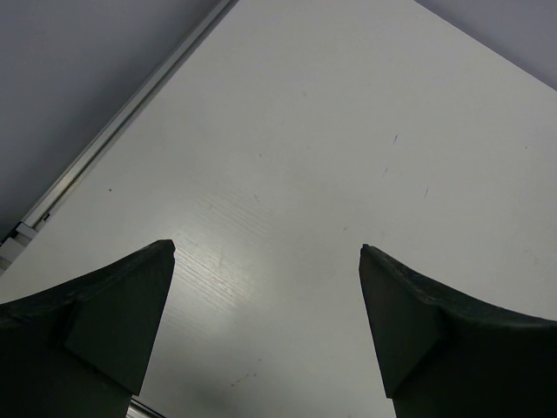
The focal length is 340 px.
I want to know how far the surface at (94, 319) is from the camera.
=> ~8.7 cm
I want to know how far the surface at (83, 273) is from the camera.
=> ~35.3 cm
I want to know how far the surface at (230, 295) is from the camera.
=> ~37.6 cm
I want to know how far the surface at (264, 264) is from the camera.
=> ~39.3 cm
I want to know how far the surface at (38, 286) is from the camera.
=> ~34.1 cm
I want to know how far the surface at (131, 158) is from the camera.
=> ~39.7 cm
